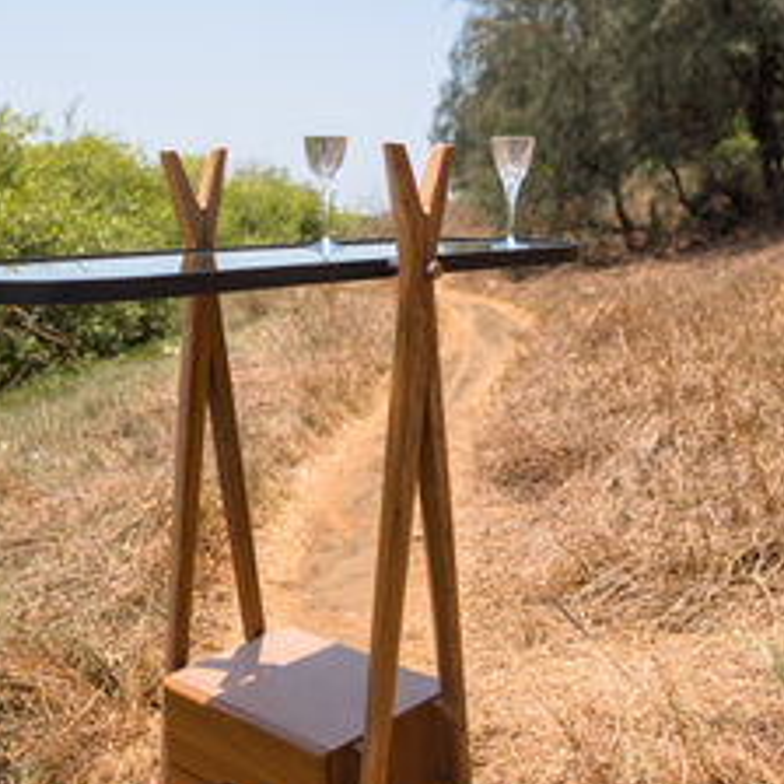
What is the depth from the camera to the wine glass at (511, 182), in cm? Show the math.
Opposite edges: (512, 134), (512, 246)
Actual span across the line of sight: about 24.6 cm
Span in the image = 246 - 134 = 112 px
Focal length: about 1000 px
Depth = focal length * actual span / span in the image = 1000 * 24.6 / 112 = 219.6 cm
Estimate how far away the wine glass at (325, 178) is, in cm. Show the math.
Opposite edges: (325, 134), (325, 254)
Actual span across the line of sight: about 25.2 cm
Span in the image = 254 - 134 = 120 px
Depth = focal length * actual span / span in the image = 1000 * 25.2 / 120 = 210.0 cm
